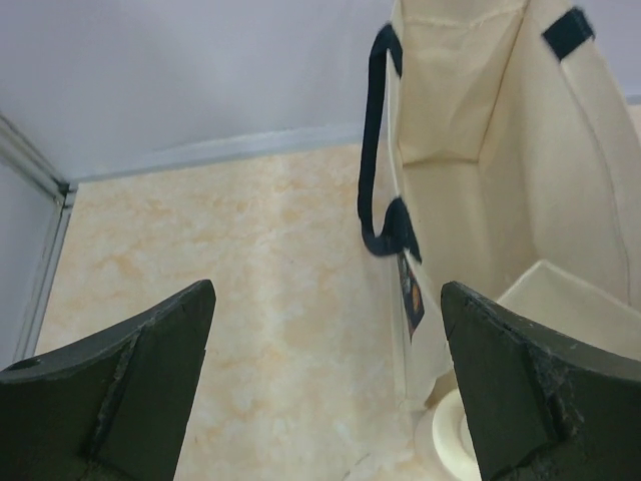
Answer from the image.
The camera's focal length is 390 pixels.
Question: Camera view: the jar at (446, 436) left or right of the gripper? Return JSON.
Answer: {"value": "right"}

